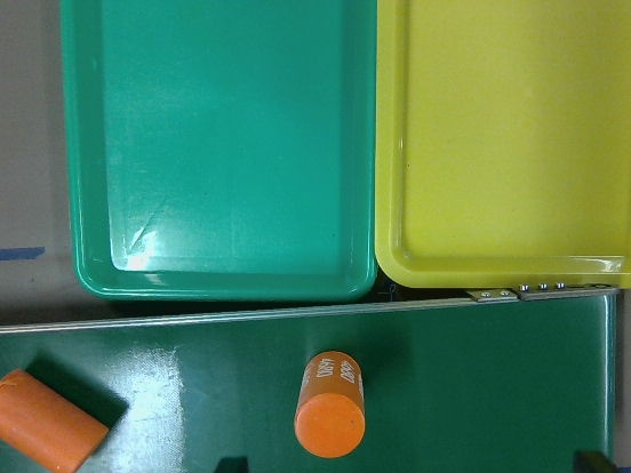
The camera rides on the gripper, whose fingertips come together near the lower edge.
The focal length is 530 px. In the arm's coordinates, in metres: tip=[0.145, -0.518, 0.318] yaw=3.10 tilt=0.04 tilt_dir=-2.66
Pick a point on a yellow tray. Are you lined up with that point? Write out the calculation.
Yellow tray: at (534, 122)
Spot straight below the gripper: (373, 319)
Gap right in the image ~ 0.146 m
Gap up in the image ~ 0.158 m
Image right, in the arm's axes = (cos(yaw), sin(yaw)) = (cos(3.10), sin(3.10)) = (-0.999, 0.042)
Image up, in the arm's axes = (-sin(yaw), cos(yaw)) = (-0.042, -0.999)
Move = gap right * image right + gap up * image up = 0.146 * (-0.999, 0.042) + 0.158 * (-0.042, -0.999) = (-0.152, -0.152) m
Target = tip + move = (0.145, -0.518) + (-0.152, -0.152) = (-0.007, -0.670) m
Length of the move = sqrt((-0.152)**2 + (-0.152)**2) = 0.215 m
Lined up (within 0.02 m)? 0.215 >= 0.02, so no
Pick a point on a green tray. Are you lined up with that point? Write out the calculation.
Green tray: at (220, 117)
Spot straight below the gripper: (373, 319)
Gap right in the image ~ -0.124 m
Gap up in the image ~ 0.167 m
Image right, in the arm's axes = (cos(yaw), sin(yaw)) = (cos(3.10), sin(3.10)) = (-0.999, 0.042)
Image up, in the arm's axes = (-sin(yaw), cos(yaw)) = (-0.042, -0.999)
Move = gap right * image right + gap up * image up = -0.124 * (-0.999, 0.042) + 0.167 * (-0.042, -0.999) = (0.117, -0.172) m
Target = tip + move = (0.145, -0.518) + (0.117, -0.172) = (0.262, -0.690) m
Length of the move = sqrt(0.117**2 + (-0.172)**2) = 0.208 m
Lined up (within 0.02 m)? 0.208 >= 0.02, so no
